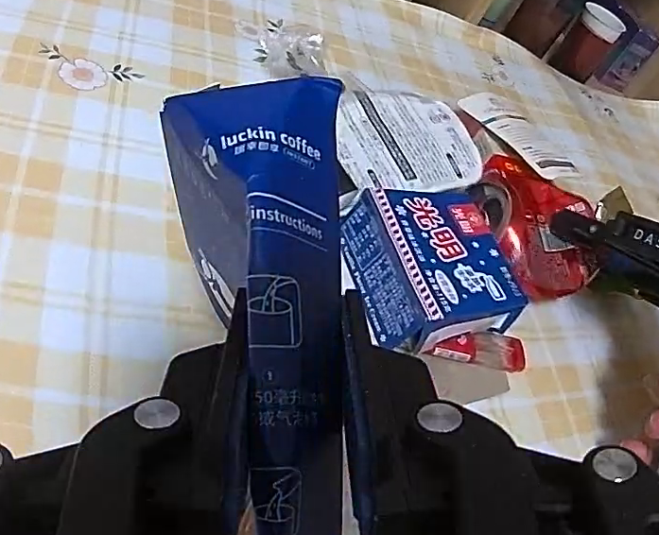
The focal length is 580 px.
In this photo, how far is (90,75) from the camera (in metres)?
0.319

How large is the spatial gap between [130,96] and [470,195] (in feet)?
0.725

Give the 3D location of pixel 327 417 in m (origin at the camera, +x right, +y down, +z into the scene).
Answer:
(0.000, 0.027, 0.103)

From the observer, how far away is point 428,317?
10.85 inches

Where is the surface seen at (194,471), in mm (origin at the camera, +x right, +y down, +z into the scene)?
(-18, 28, 74)

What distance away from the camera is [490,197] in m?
0.367

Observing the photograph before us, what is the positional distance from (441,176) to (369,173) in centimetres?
4.7

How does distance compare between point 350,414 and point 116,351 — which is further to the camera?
point 116,351

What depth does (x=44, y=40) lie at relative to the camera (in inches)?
12.50

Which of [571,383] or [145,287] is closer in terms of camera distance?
[145,287]

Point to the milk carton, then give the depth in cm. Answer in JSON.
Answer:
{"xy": [423, 265], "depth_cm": 29.6}

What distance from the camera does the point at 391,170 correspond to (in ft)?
1.156

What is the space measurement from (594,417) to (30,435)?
0.319 m

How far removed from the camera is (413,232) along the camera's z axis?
1.011ft

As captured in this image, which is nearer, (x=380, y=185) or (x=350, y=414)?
(x=350, y=414)

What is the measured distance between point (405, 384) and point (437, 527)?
0.026 m

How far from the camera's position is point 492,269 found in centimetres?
31.8

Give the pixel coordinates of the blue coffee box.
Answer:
(262, 208)

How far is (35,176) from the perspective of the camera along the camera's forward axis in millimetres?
264
